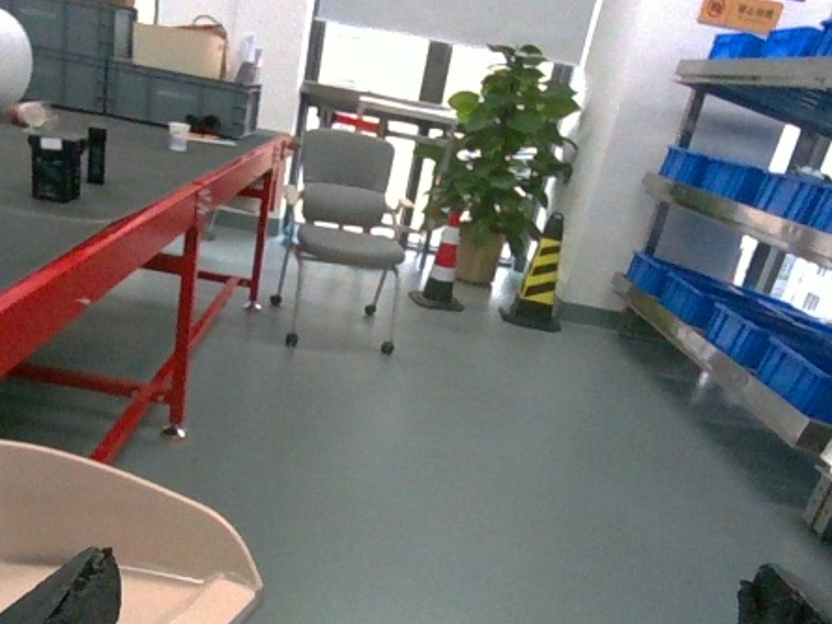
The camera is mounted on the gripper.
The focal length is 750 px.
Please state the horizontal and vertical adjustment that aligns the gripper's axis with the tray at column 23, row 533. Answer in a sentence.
In the gripper frame, pointing the fingers straight at the tray at column 23, row 533 calls for a shift of 0.159 m to the left and 0.149 m down.
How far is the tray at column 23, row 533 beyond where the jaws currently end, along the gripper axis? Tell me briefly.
About 0.180 m.
